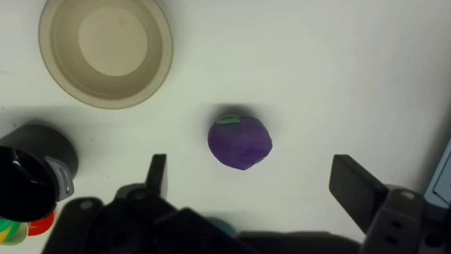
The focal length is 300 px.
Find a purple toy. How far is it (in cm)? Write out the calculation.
Position in the image: (240, 143)
Edge pixels: (215, 157), (263, 123)
Size in the image = √((263 - 215)² + (157 - 123)²) = 59 px
Real size ≈ 7.8 cm
Distance from the camera = focal length · real size / size in the image = 300 · 7.8 / 59 = 39.7 cm
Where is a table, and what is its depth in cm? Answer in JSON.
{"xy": [294, 73], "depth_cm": 40.5}
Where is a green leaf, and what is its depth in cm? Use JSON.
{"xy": [227, 119], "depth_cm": 39.8}
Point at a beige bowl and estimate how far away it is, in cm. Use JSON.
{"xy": [112, 41], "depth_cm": 38.7}
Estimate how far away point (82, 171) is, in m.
0.468
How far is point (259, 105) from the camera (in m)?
0.423
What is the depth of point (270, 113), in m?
0.428
